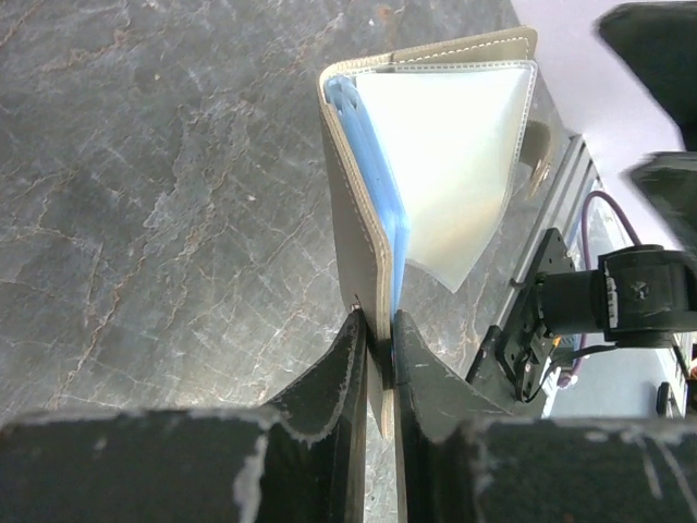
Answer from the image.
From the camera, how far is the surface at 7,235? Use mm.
Approximately 194 mm.
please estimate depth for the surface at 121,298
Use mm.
Somewhere near 218 mm.
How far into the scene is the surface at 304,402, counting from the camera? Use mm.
It's about 80 mm away.
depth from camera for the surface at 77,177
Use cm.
Roughly 21.3 cm.
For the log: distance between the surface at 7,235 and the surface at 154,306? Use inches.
~2.5 in
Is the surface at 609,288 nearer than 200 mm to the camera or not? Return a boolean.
false
